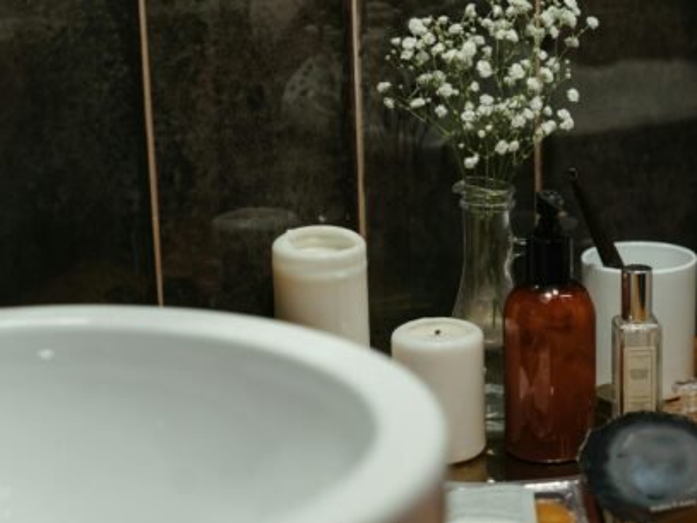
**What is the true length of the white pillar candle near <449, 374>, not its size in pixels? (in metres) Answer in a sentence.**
I'd say 0.10 meters.

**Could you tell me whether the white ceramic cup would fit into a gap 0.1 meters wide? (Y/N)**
Y

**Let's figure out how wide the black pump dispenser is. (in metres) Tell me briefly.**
Somewhere near 0.03 meters.

